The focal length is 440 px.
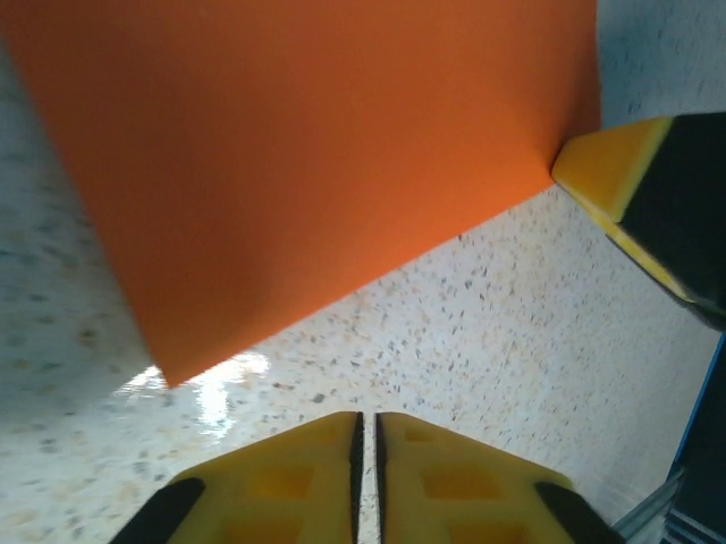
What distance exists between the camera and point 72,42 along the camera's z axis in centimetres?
7.7

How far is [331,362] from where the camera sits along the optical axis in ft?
0.446

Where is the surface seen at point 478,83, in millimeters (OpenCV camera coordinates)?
(37, -60, 140)

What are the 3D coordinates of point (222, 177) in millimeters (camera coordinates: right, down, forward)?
(-32, -21, 99)

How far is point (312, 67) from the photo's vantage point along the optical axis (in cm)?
10.5

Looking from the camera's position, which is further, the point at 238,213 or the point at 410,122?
the point at 410,122

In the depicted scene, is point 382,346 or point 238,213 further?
point 382,346

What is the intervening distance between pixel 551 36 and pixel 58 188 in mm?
159

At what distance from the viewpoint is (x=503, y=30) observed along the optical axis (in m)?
0.139

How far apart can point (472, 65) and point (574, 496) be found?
12.2cm

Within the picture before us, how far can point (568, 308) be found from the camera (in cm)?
22.8

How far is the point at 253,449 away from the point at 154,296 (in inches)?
1.74

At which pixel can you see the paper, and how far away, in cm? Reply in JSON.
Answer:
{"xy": [319, 159], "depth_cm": 11.3}

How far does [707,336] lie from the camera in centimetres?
44.5

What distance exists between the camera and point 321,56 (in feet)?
0.348

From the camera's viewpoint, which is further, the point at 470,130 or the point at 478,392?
the point at 478,392

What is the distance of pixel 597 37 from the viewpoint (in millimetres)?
176

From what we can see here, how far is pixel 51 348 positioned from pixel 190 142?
0.050 meters
